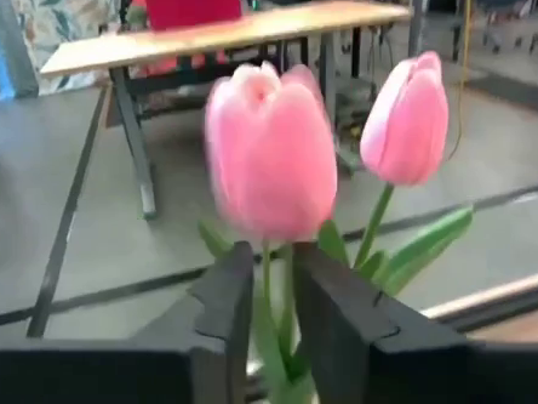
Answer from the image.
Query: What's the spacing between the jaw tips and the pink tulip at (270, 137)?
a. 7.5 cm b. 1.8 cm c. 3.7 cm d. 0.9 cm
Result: c
